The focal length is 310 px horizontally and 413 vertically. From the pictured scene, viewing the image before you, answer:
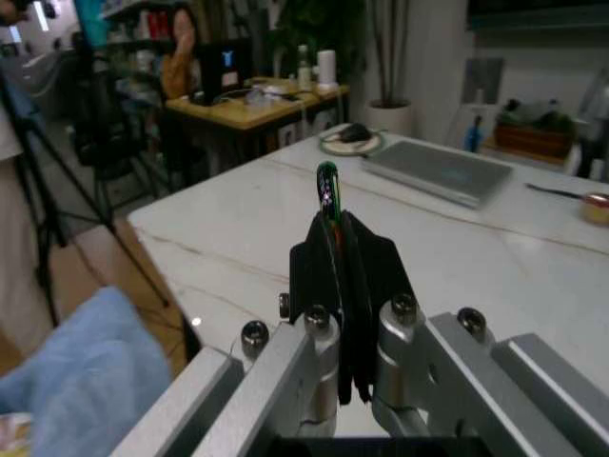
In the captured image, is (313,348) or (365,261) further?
(365,261)

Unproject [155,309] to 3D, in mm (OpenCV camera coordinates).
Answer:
(-833, 335, 1746)

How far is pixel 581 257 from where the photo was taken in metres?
0.483

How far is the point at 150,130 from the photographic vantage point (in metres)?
2.961

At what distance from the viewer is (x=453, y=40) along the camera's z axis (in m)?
2.290

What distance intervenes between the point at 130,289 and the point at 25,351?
64.4 centimetres

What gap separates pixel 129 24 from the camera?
3.188 m

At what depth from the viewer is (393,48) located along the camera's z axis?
2507 millimetres

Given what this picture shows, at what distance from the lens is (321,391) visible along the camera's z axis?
8.8 centimetres

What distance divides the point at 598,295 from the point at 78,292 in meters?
2.342

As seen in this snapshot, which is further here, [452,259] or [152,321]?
[152,321]

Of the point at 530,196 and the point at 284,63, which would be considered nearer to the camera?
the point at 530,196

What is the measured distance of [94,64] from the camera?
350.7cm

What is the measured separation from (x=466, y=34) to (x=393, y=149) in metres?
1.869

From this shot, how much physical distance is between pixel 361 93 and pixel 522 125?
1558 mm

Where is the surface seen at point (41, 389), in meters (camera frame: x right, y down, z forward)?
(-0.218, 0.100, 0.255)

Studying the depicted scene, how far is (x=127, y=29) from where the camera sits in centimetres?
324.8

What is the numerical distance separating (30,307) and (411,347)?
157.7 centimetres

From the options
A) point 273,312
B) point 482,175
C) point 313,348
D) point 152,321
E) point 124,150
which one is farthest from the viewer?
point 124,150

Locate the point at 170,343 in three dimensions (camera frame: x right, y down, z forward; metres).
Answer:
(-0.666, 0.427, 1.559)

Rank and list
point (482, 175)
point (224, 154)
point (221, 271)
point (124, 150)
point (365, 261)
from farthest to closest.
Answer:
point (124, 150) → point (224, 154) → point (482, 175) → point (221, 271) → point (365, 261)

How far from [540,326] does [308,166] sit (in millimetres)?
617

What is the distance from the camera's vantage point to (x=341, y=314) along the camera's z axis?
0.304ft
